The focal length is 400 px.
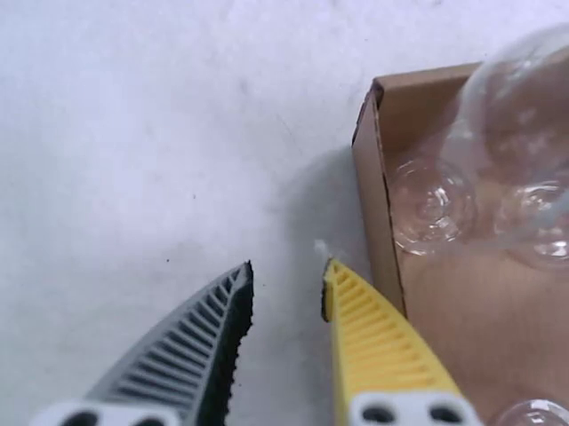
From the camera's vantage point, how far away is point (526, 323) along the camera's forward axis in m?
0.144

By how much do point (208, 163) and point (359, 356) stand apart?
9.3 centimetres

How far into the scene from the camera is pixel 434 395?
0.256 feet

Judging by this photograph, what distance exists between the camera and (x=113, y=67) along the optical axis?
16.1 centimetres

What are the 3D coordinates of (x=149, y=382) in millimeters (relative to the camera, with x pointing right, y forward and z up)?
(-26, 83, -35)

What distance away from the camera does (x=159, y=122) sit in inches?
6.20

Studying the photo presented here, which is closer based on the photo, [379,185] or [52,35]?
[379,185]

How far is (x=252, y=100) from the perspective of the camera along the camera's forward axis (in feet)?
0.522

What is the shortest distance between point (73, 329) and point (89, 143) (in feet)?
0.228

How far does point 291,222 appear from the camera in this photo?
0.499ft

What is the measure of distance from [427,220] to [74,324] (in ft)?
0.438

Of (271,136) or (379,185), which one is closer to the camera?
(379,185)

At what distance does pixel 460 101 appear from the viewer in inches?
4.79

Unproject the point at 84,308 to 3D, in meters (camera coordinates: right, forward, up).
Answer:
(-0.070, 0.147, -0.036)

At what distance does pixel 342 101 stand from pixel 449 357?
0.102m

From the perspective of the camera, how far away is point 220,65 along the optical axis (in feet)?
0.528

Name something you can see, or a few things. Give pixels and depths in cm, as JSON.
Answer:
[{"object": "table", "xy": [134, 133], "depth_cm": 15.7}]
